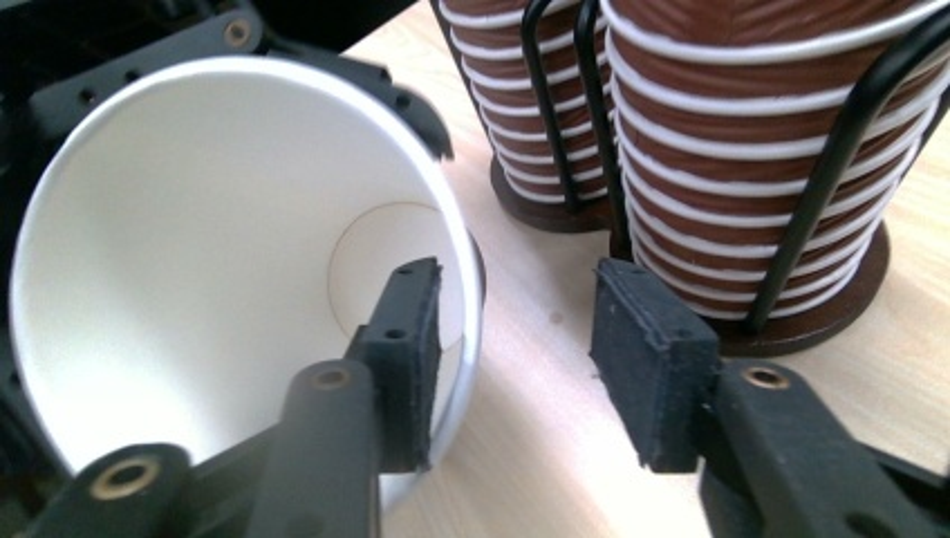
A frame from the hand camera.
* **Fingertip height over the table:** 11.3 cm
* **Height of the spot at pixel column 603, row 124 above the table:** 8.5 cm
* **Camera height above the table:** 20.4 cm
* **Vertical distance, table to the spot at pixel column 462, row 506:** 0.0 cm
